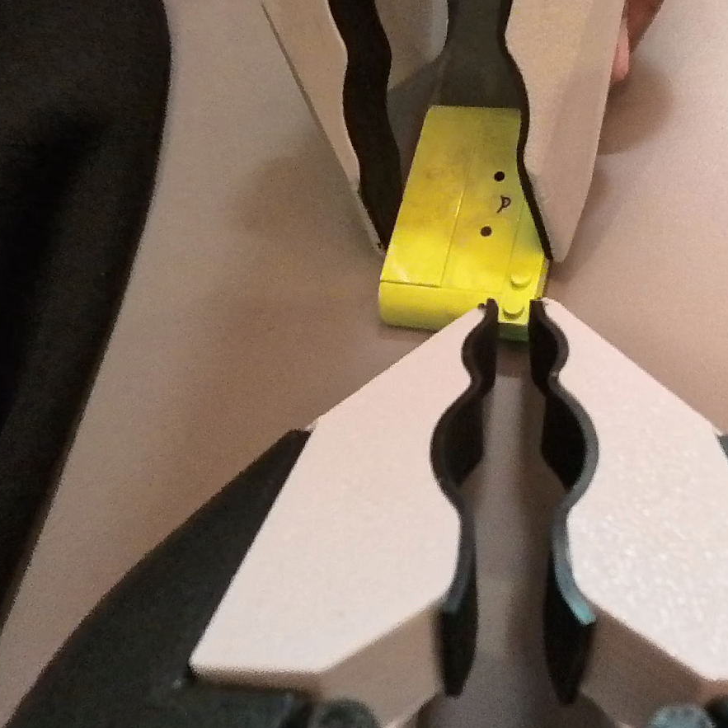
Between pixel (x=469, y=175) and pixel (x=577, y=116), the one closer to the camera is pixel (x=577, y=116).
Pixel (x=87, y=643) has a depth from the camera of 2.9 inches.
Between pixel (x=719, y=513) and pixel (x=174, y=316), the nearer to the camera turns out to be pixel (x=719, y=513).
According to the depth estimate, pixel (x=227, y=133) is 8.7 inches from the camera.
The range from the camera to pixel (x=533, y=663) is 5.4 inches.
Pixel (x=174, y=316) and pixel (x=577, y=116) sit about 4.9 inches from each other.
